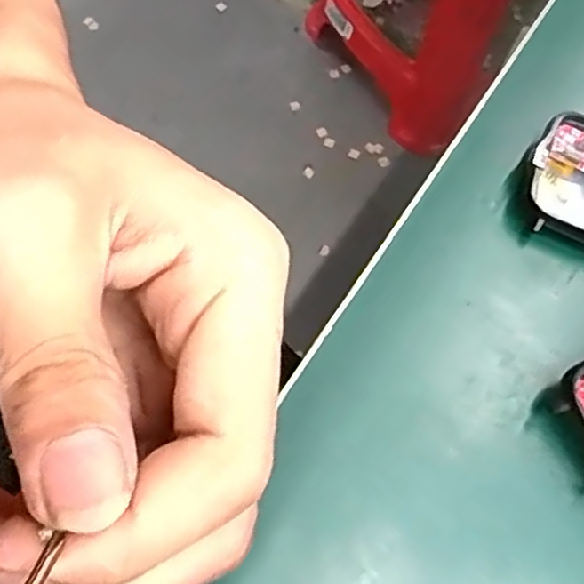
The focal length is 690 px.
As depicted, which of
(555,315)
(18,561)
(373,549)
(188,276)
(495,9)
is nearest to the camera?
(18,561)

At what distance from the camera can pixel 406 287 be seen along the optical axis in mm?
215

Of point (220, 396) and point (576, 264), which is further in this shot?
point (576, 264)

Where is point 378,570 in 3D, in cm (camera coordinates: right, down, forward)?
(2.2, 6.9, 18.8)

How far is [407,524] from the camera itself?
192 mm

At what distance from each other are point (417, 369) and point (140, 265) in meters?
0.101

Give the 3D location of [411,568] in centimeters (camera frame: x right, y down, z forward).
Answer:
(3.0, 6.9, 18.8)

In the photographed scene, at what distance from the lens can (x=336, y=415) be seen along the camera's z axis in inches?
7.96

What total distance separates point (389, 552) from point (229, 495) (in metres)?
0.087

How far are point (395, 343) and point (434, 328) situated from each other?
0.013m

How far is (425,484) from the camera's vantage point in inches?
7.73

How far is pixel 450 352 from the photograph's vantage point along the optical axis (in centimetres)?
20.8

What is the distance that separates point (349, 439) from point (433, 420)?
0.024 meters

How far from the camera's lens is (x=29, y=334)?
121 mm

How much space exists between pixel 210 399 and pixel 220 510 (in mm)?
18

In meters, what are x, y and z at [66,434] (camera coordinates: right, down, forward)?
(-0.037, 0.023, 0.117)

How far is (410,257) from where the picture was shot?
21.8 centimetres

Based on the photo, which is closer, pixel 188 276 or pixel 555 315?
pixel 188 276

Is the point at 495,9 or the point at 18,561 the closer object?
the point at 18,561

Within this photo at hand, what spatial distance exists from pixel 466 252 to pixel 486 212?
0.057ft

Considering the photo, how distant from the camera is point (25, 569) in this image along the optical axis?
0.356 feet

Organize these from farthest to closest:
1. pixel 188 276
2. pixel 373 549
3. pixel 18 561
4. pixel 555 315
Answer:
pixel 555 315, pixel 373 549, pixel 188 276, pixel 18 561

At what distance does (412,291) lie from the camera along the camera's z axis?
0.214 m
